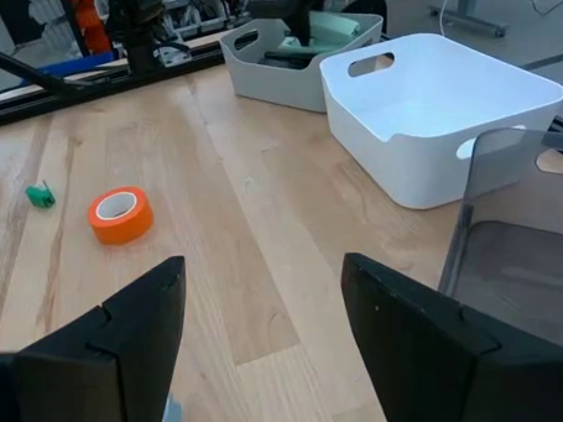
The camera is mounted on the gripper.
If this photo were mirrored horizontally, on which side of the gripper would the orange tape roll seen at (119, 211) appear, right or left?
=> Right
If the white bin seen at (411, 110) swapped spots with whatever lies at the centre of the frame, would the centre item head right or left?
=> Right
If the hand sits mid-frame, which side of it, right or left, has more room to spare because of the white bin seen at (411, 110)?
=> Left
